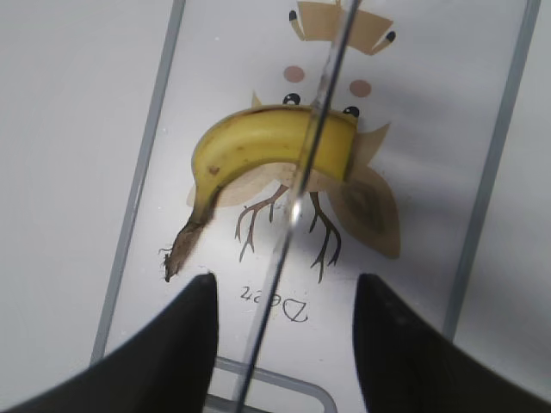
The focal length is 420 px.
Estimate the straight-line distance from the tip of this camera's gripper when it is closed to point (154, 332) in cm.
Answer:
4.1

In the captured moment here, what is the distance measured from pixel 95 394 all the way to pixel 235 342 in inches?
8.88

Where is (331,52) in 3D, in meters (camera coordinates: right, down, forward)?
(0.034, -0.088, 0.266)

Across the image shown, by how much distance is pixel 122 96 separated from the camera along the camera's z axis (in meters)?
0.284

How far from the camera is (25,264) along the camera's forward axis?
0.296 m

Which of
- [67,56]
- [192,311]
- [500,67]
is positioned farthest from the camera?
[67,56]

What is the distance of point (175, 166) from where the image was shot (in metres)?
0.278

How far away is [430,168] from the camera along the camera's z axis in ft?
0.867

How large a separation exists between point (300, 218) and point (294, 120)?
66 mm

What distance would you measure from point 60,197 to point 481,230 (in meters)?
0.278

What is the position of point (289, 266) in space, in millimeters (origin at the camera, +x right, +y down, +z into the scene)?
(8, 48, 274)

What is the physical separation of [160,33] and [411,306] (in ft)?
0.815

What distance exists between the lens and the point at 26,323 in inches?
11.74

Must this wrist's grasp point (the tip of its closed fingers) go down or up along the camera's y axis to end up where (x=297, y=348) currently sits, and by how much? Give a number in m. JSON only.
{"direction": "down", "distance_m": 0.069}

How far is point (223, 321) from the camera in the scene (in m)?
0.280

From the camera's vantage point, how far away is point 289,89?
269 millimetres

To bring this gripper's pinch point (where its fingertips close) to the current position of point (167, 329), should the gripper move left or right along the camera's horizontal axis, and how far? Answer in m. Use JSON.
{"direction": "left", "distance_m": 0.027}

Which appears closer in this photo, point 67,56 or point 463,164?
point 463,164

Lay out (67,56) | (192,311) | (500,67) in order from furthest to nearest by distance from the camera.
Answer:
(67,56)
(500,67)
(192,311)

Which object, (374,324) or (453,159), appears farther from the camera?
(453,159)

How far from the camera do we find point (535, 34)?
25.9cm

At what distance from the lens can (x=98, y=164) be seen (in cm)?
28.8

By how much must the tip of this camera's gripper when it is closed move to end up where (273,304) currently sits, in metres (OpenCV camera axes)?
(-0.005, 0.040, 0.157)

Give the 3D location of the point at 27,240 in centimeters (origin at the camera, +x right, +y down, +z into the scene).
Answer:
(-17.4, 3.3, 29.5)

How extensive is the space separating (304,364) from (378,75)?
0.627ft

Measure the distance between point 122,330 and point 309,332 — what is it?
20.6 centimetres

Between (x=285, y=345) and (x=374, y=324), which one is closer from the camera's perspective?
(x=374, y=324)
